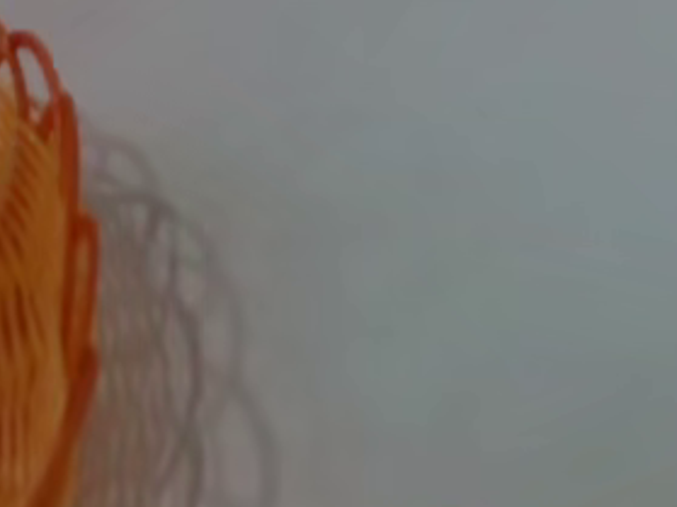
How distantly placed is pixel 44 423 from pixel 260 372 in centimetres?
4.6

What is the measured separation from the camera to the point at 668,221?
0.30 m

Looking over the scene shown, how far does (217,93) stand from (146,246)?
5.0 cm

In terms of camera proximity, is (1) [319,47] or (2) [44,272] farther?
(1) [319,47]

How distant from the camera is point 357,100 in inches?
13.59

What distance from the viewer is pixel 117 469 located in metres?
0.29

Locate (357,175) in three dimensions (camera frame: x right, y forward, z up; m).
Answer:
(0.004, 0.328, 0.017)

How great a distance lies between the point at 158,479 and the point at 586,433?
0.08 metres

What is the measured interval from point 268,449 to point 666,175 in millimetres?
102

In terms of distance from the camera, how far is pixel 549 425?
0.892 ft

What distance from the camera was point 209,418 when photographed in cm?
29.0

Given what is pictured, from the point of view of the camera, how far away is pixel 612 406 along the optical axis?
27.2cm

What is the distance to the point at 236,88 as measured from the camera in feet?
1.17

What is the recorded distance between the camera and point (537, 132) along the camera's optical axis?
1.070 ft

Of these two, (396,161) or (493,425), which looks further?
(396,161)

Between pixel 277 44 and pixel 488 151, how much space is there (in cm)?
6.9

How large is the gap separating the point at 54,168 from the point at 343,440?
84 mm

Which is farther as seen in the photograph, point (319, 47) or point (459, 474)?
point (319, 47)

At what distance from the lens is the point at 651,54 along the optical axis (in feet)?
1.10

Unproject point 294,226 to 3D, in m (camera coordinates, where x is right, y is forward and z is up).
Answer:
(-0.010, 0.321, 0.006)

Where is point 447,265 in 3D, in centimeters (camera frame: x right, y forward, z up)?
(2.3, 30.5, -0.2)
